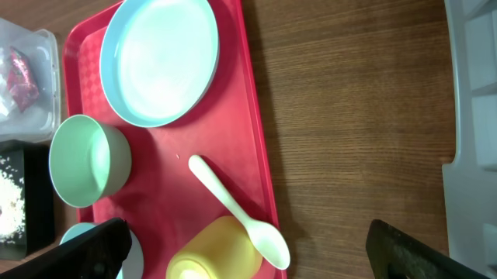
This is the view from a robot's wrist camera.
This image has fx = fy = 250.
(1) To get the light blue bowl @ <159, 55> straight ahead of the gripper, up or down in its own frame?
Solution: up
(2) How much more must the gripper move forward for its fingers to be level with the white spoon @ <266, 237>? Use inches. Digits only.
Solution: 4.6
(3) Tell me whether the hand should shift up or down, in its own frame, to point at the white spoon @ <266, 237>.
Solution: down
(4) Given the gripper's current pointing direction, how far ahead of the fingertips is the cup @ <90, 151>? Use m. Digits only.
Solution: 0.255
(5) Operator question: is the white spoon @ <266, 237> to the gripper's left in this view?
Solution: No
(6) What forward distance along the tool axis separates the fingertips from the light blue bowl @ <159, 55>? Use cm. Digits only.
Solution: 27.4
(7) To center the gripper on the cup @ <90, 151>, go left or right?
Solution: left
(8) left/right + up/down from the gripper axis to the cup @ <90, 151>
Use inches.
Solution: 9.1 left, 3.9 down
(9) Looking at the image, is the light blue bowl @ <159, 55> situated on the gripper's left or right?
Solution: left
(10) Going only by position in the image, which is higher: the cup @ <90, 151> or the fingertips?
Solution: The cup @ <90, 151>
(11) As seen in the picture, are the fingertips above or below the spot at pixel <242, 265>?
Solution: Above
